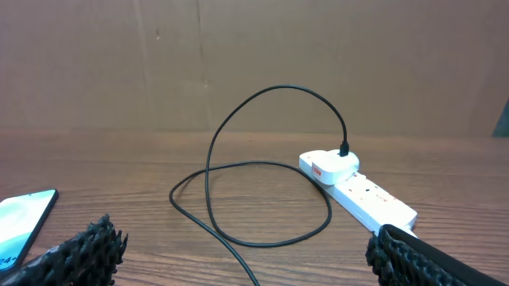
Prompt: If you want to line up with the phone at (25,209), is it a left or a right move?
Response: Left

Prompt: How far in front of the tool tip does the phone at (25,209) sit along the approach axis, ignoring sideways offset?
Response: 9.0 in

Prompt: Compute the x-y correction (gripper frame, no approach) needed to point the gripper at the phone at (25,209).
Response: 13.3 in left, 7.0 in down

